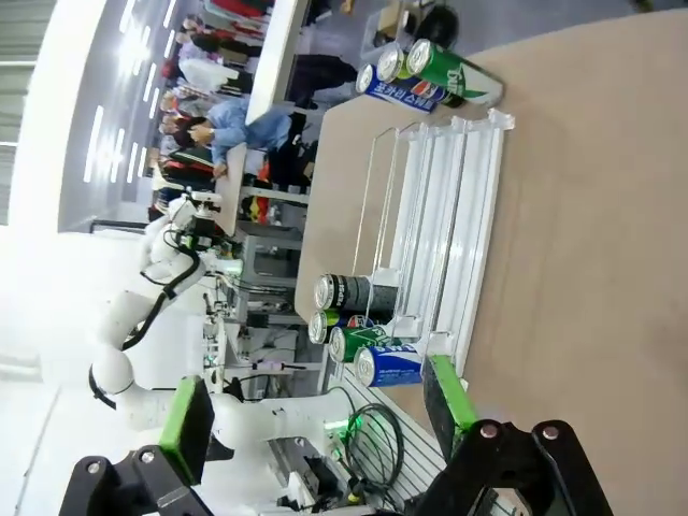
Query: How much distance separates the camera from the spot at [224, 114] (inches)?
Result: 99.3 inches
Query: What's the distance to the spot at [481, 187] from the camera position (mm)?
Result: 508 millimeters
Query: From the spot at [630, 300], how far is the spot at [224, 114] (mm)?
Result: 2719 millimeters
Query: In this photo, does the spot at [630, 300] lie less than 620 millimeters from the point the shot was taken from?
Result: Yes
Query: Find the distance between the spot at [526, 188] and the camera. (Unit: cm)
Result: 44.2 centimeters
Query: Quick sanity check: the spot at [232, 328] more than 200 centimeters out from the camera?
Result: Yes
